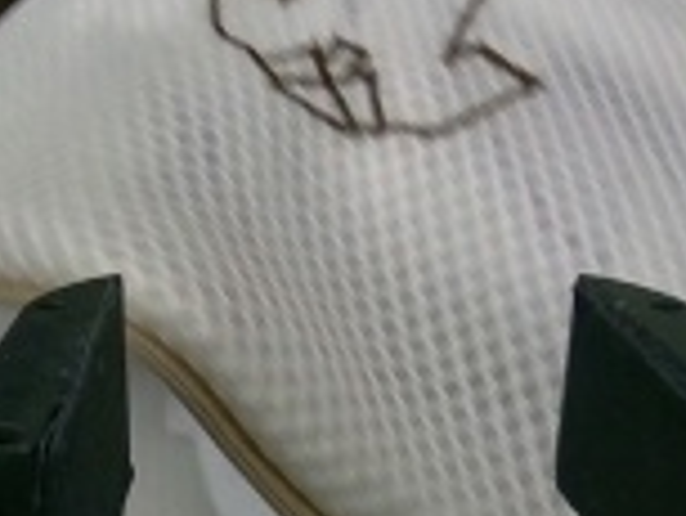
Compute the depth of the surface at (616, 199) in camera coordinates. [cm]
Answer: 17.1 cm
please estimate depth for the drawing at (369, 33)
[cm]
Answer: 19.0 cm
Which one is closer up, the surface at (499, 78) or the surface at (208, 325)?
Answer: the surface at (208, 325)
Tell me if the surface at (15, 271) is nearer to the camera than 7 cm.
Answer: no
depth check: the surface at (396, 432) vs the surface at (674, 231), which is farther
Answer: the surface at (674, 231)
